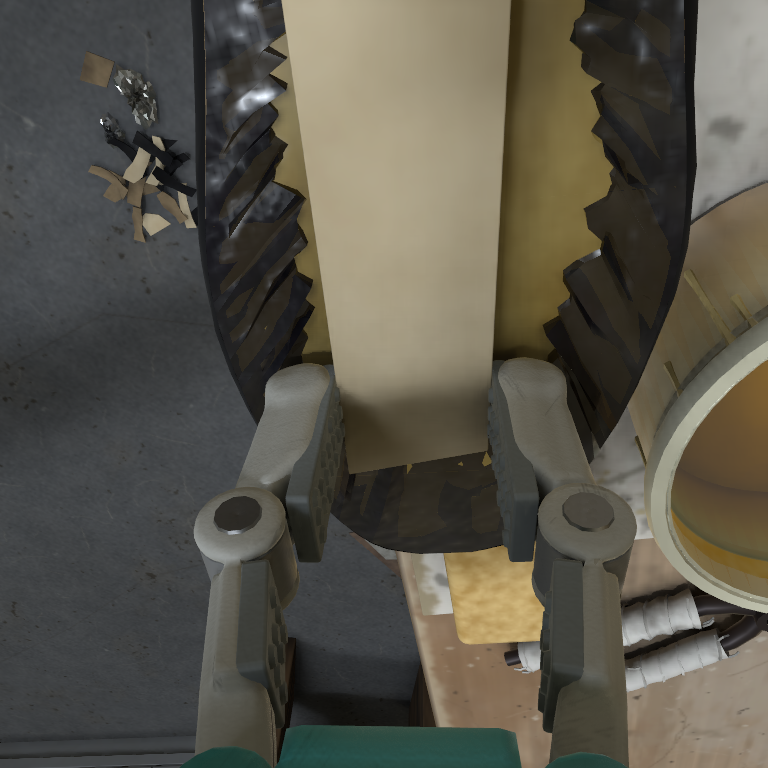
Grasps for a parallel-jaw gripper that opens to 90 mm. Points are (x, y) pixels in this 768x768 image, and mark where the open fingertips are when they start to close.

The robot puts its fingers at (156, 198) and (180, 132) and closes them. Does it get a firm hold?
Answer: Yes

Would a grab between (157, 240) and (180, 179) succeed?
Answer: No

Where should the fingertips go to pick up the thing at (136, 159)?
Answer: [[154, 198], [166, 119]]

